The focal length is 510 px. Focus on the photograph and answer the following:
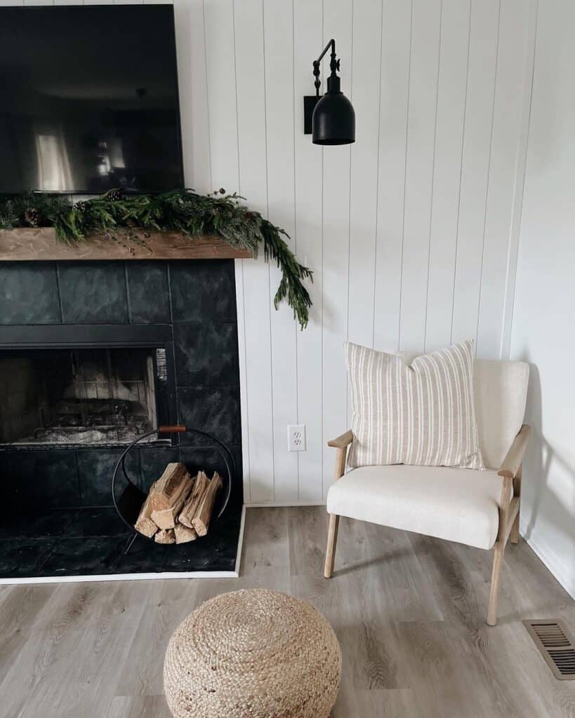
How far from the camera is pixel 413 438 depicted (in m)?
2.06

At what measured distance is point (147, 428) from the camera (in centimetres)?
261

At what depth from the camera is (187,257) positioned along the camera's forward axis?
2225 millimetres

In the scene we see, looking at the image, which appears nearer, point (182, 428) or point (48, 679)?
point (48, 679)

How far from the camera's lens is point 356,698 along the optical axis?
4.88ft

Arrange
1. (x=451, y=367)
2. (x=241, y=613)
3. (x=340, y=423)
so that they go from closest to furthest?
(x=241, y=613)
(x=451, y=367)
(x=340, y=423)

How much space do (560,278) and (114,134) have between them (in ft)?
6.41

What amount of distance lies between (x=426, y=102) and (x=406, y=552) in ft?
6.50

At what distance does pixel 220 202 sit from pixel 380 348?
1013 millimetres

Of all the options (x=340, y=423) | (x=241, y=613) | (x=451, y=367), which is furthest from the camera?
(x=340, y=423)

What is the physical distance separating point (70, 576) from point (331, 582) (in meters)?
1.05

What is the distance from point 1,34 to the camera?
2104mm

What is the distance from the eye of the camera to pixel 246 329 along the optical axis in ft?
8.01

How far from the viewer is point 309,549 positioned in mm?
2232

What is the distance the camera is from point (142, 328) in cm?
240

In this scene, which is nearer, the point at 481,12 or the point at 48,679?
the point at 48,679

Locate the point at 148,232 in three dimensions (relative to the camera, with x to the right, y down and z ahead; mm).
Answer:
(-593, -541, 2168)

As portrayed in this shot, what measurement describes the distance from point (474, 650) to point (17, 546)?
1909 mm

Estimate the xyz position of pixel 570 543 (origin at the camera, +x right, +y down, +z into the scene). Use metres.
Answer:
(1.09, 0.71, 1.96)

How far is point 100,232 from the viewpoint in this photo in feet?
7.04

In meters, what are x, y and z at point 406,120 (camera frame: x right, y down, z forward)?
(0.53, -1.07, 2.26)

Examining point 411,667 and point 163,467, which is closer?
point 411,667

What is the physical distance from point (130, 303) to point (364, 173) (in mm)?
1232
